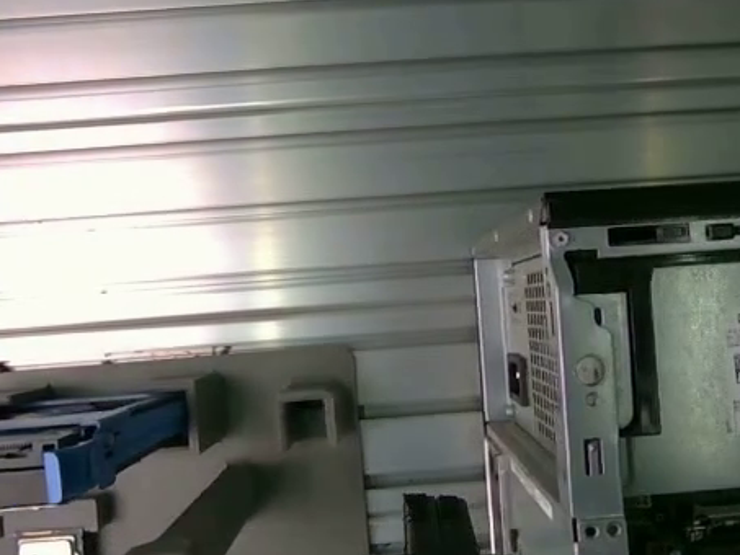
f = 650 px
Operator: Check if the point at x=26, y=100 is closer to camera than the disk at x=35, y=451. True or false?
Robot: false
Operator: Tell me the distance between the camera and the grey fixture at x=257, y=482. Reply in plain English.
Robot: Close to 367 millimetres.
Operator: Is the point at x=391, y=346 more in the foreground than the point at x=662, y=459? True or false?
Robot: false
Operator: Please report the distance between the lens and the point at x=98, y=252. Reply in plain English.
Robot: Depth: 382 millimetres.
